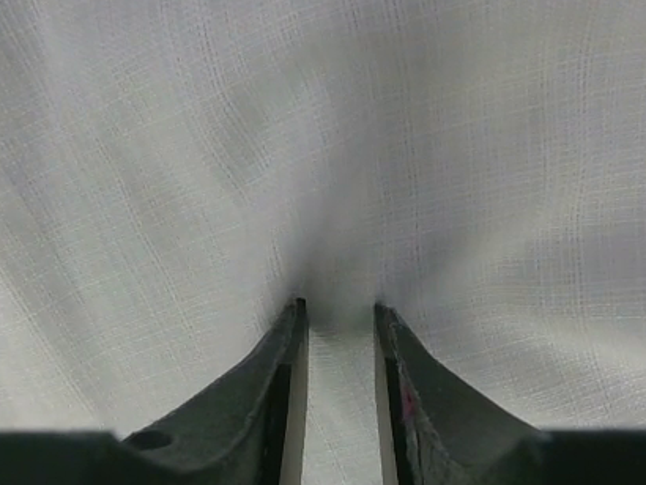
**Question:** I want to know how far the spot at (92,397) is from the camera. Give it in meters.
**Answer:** Looks like 0.174 meters.

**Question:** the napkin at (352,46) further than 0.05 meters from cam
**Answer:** yes

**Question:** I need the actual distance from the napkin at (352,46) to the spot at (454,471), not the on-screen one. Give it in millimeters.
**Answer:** ~96 millimeters

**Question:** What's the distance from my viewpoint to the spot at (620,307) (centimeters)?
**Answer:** Around 14.6 centimeters.

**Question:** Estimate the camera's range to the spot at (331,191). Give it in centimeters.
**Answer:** I'd say 14.4 centimeters.

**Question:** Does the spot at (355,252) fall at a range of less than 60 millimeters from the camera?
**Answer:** no

